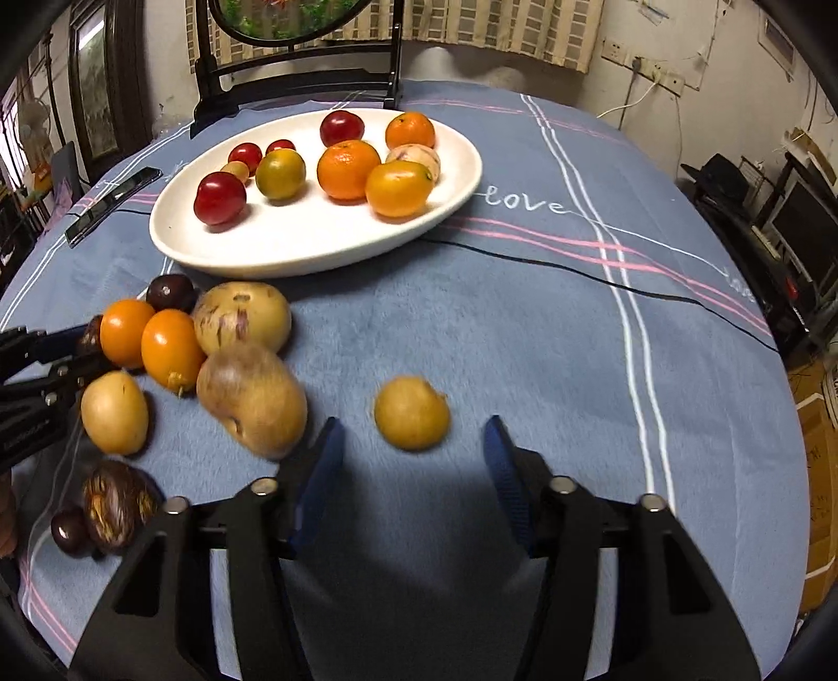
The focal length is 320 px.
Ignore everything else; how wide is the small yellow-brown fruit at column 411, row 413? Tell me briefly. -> The estimated width of the small yellow-brown fruit at column 411, row 413 is 3.0 centimeters.
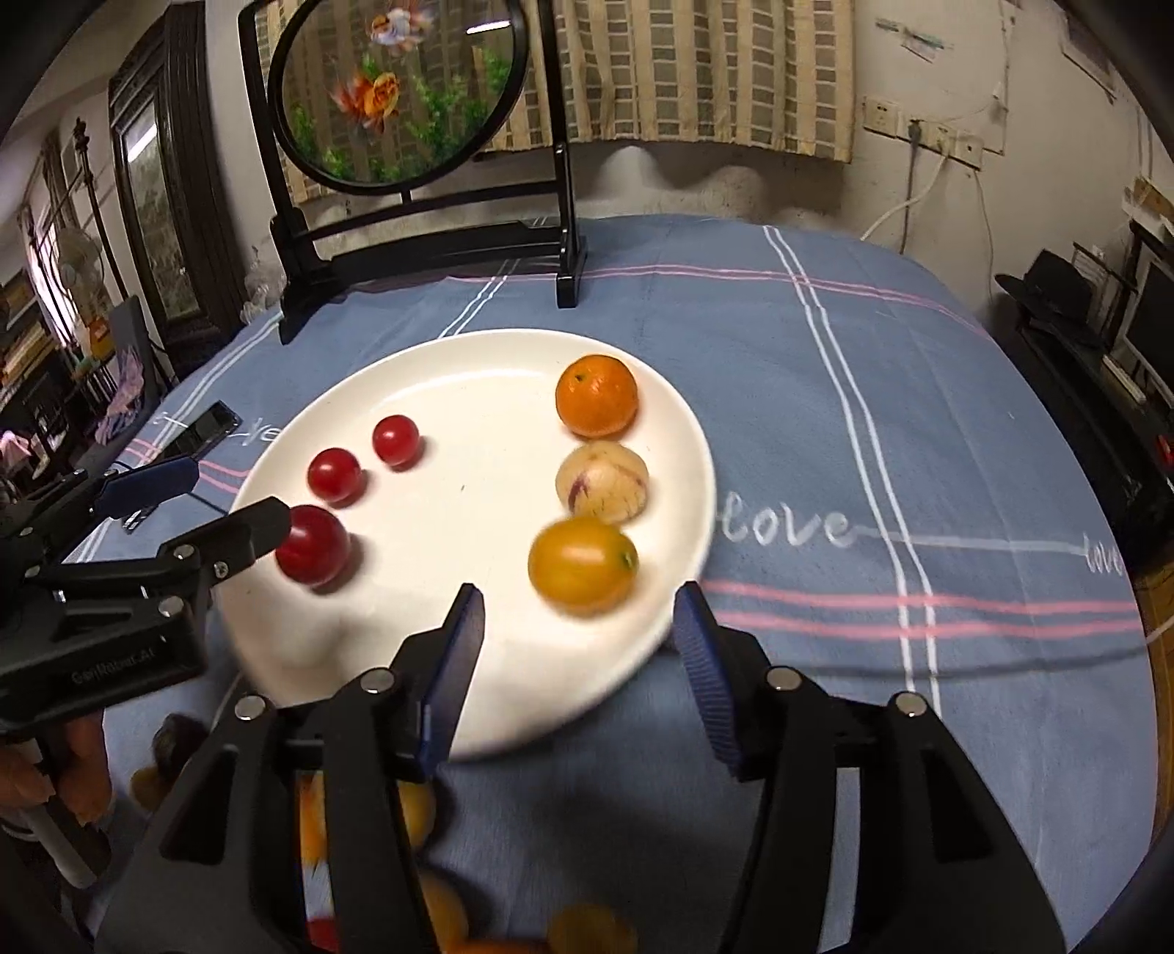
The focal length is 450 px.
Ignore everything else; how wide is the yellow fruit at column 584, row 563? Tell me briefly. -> The estimated width of the yellow fruit at column 584, row 563 is 4.0 centimeters.
